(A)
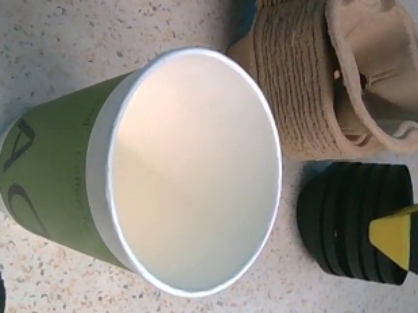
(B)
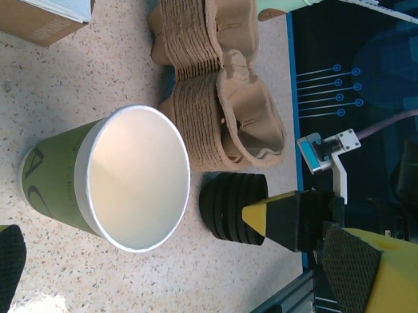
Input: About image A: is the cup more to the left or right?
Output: left
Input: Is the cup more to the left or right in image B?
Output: left
